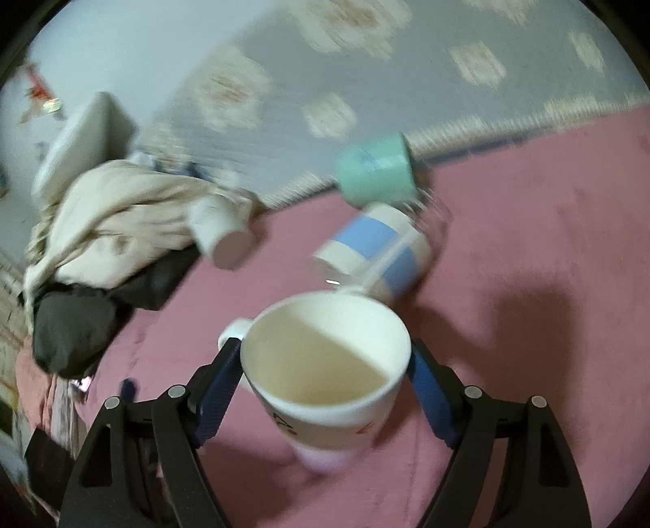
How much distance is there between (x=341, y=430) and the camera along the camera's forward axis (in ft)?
0.29

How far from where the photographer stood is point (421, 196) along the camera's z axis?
0.22m

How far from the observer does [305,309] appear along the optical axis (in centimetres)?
14.3

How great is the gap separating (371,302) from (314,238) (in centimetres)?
20.7

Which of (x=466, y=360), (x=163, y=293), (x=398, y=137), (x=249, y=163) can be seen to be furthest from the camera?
(x=249, y=163)

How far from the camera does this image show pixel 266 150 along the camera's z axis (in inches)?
18.20

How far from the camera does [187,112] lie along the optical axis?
437 millimetres

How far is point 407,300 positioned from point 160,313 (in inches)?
18.00

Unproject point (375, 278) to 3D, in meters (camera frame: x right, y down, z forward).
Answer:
(0.037, 0.004, 0.180)

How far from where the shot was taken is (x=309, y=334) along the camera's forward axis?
143 millimetres

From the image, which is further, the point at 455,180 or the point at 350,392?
the point at 455,180

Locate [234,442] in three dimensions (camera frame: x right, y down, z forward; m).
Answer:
(-0.090, 0.169, 0.196)

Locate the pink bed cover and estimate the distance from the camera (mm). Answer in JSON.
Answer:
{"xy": [527, 324], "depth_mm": 136}

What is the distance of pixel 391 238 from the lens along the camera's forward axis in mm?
188

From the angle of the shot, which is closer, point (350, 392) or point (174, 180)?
point (350, 392)

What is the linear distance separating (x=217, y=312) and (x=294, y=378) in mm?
234

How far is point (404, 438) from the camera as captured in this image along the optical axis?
153 mm

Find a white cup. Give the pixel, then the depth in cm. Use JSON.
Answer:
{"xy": [325, 357], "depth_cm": 14.1}

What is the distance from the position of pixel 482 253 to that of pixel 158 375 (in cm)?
46.5
